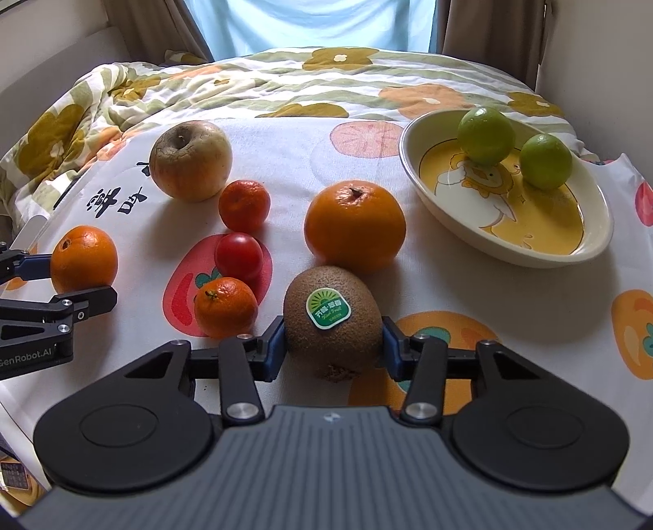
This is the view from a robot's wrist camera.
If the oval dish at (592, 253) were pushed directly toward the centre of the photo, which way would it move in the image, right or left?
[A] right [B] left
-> B
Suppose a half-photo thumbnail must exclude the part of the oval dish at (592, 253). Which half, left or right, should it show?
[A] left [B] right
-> A
